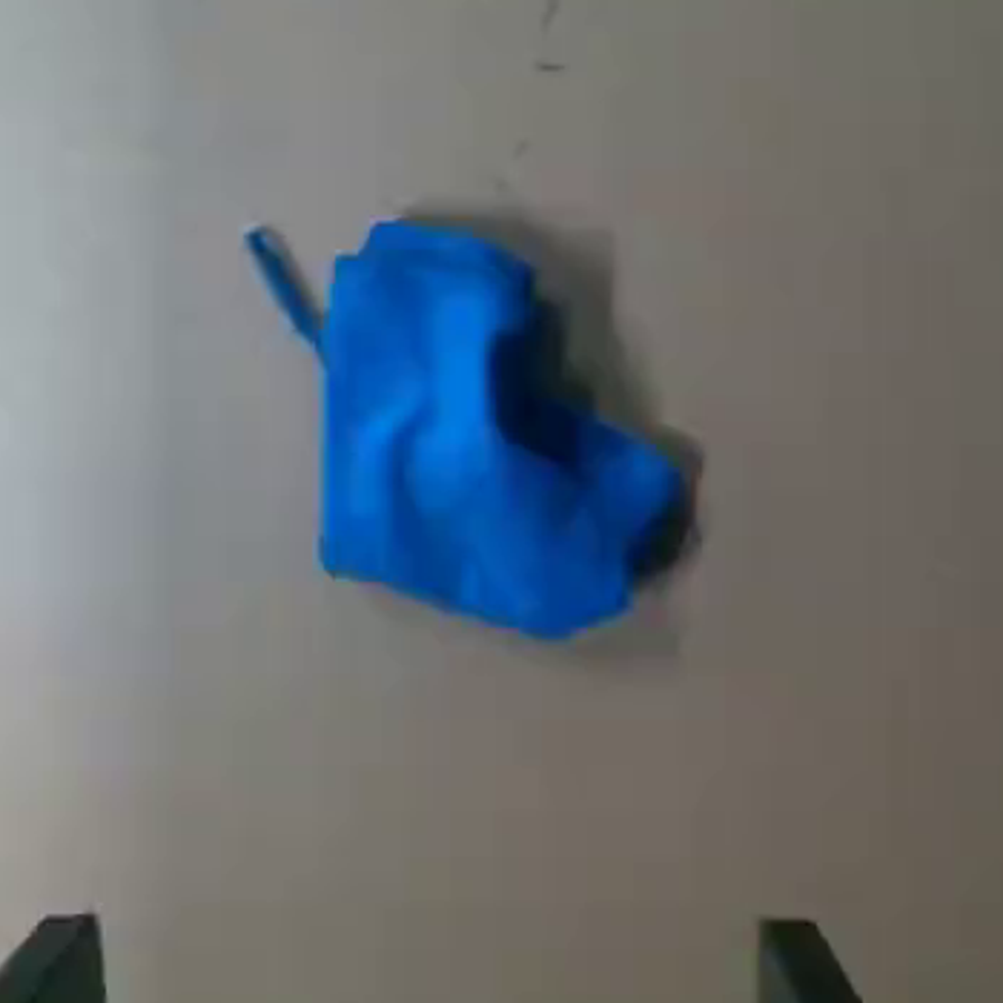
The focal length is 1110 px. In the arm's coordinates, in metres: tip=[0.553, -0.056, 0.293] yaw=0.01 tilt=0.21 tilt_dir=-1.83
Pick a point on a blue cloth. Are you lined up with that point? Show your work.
Blue cloth: pixel (471, 462)
Going straight down, the gripper lands at: (515, 480)
Offset right in the image ≈ -0.015 m
Offset up in the image ≈ 0.005 m
Image right, in the arm's axes = (cos(yaw), sin(yaw)) = (cos(0.01), sin(0.01)) = (1.000, 0.010)
Image up, in the arm's axes = (-sin(yaw), cos(yaw)) = (-0.010, 1.000)
Move = offset right × image right + offset up × image up = -0.015 × (1.000, 0.010) + 0.005 × (-0.010, 1.000) = (-0.015, 0.005) m
Target = tip + move = (0.553, -0.056) + (-0.015, 0.005) = (0.538, -0.051) m
Length of the move = √((-0.015)² + 0.005²) = 0.016 m
Lined up (within 0.02 m)? 0.016 < 0.02, so yes
